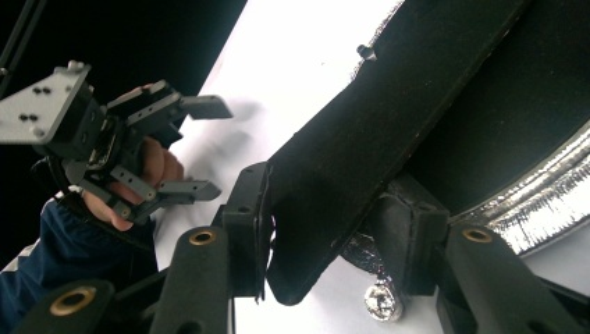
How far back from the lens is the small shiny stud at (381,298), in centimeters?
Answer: 10.6
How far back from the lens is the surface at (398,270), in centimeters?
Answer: 7.2
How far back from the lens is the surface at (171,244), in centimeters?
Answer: 30.5
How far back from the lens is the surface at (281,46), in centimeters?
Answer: 28.5
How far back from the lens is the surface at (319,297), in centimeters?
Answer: 13.3
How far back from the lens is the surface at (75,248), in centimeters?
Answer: 31.1
